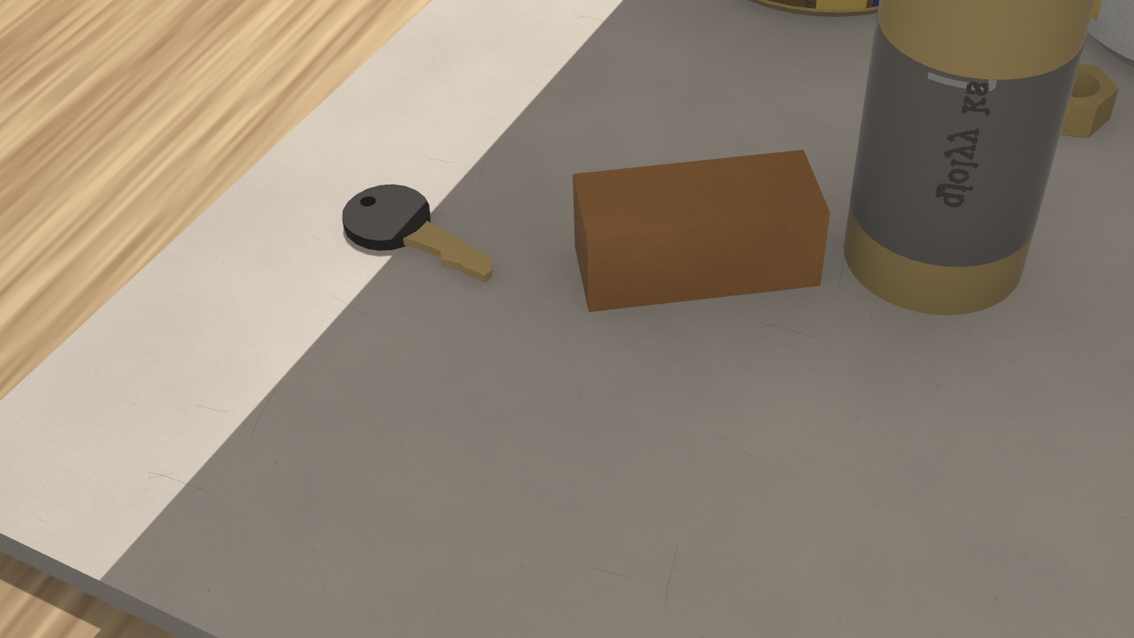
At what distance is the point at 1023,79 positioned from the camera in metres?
0.28

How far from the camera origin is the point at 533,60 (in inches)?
15.84

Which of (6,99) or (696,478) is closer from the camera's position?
(696,478)

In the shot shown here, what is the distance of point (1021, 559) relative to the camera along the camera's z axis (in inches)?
10.81

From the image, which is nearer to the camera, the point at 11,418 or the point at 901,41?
the point at 901,41

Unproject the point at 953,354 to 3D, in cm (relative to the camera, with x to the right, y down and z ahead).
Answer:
(8.6, 0.8, 31.5)

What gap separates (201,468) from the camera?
297mm

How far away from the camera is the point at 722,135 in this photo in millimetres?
375

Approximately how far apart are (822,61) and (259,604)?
22.3cm

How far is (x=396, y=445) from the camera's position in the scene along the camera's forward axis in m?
0.30

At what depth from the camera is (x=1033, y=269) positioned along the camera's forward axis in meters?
0.33

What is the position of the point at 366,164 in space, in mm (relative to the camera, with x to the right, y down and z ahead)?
(-53, -40, 370)

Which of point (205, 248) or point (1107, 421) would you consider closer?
point (1107, 421)

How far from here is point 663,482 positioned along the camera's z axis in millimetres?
290

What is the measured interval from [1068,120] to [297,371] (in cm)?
20.7

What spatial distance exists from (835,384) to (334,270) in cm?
12.2

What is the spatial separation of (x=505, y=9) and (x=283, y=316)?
0.14 m
